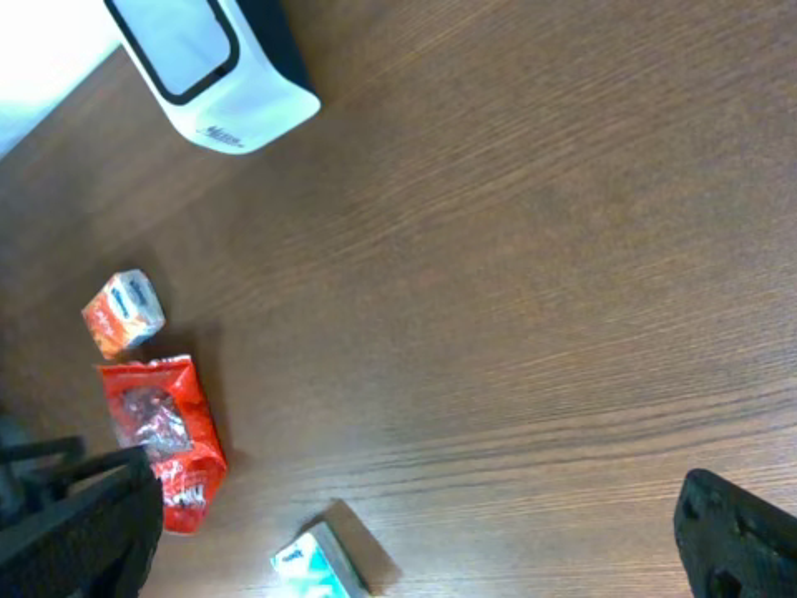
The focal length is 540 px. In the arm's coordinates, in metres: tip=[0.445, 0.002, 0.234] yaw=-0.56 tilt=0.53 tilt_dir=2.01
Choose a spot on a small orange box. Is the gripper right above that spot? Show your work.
Small orange box: at (125, 314)
Where the gripper would land: (606, 303)
Offset right in the image: about -0.389 m
Offset up in the image: about -0.036 m
Image right, in the arm's axes = (cos(yaw), sin(yaw)) = (cos(-0.56), sin(-0.56)) = (0.847, -0.531)
Image up, in the arm's axes = (-sin(yaw), cos(yaw)) = (0.531, 0.847)
Move = offset right * image right + offset up * image up = -0.389 * (0.847, -0.531) + (-0.036) * (0.531, 0.847) = (-0.349, 0.176) m
Goal = tip + move = (0.445, 0.002) + (-0.349, 0.176) = (0.096, 0.178) m
Length of the move = sqrt((-0.349)^2 + 0.176^2) = 0.391 m
Lined up (within 0.02 m)? 0.391 >= 0.02, so no
